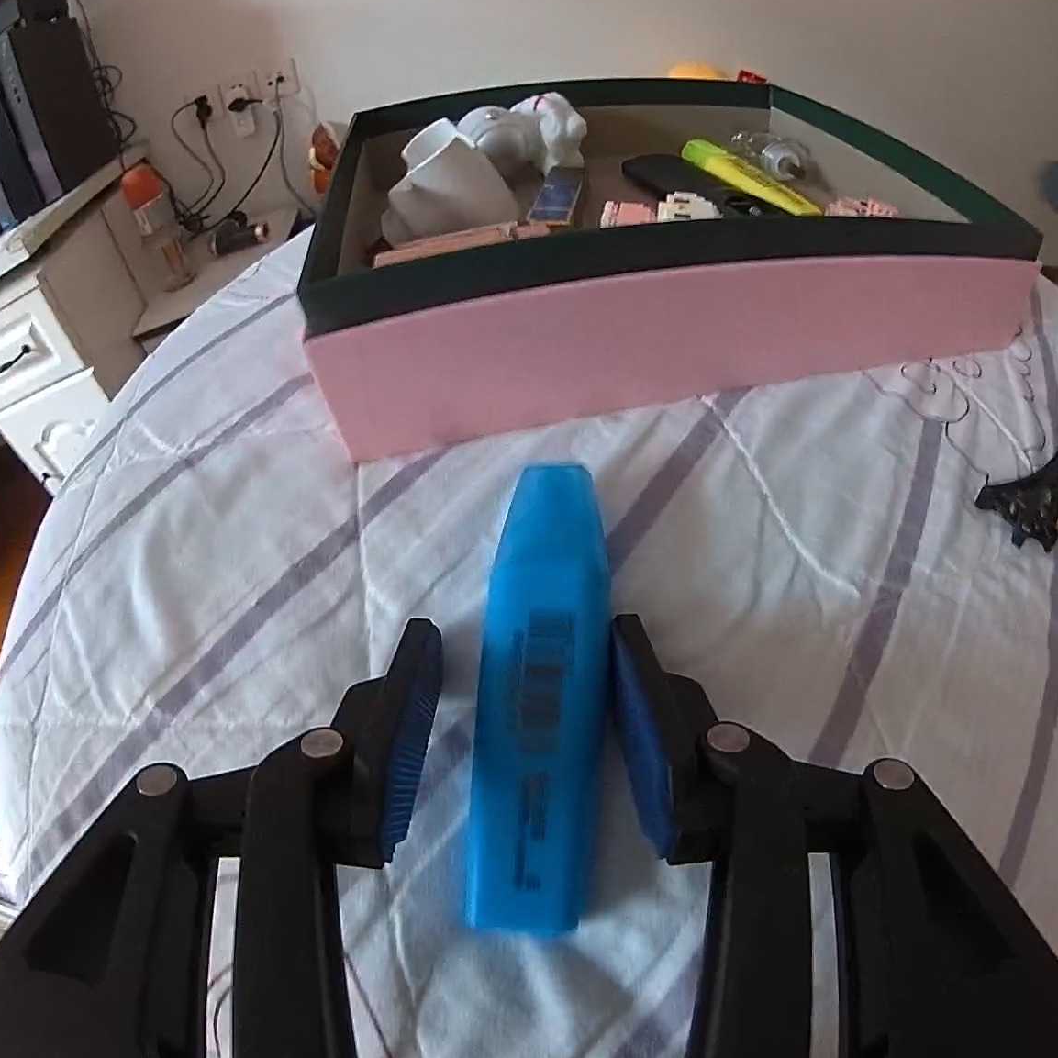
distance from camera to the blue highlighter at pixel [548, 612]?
Approx. 0.106 m.

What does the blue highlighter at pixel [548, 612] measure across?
Approx. 0.024 m.

